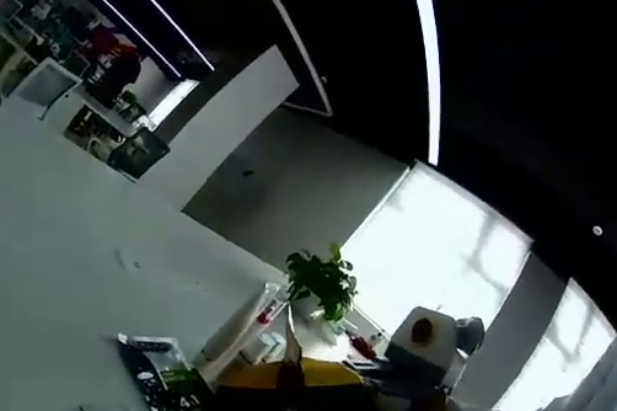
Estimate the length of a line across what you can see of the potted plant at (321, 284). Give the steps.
Real size ≈ 28.9 cm
Edges: (320, 257), (324, 318)
Size in pixels = √((324 − 320)² + (318 − 257)²) = 61 px
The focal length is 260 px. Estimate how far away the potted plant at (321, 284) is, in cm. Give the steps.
Distance from the camera = focal length × real size / size in pixels = 260 × 28.9 / 61 = 123.2 cm
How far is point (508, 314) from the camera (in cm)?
183.2
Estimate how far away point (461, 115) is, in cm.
182.8
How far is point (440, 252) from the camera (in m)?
2.38
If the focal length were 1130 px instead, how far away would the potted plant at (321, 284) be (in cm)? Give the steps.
Distance from the camera = focal length × real size / size in pixels = 1130 × 28.9 / 61 = 535.4 cm
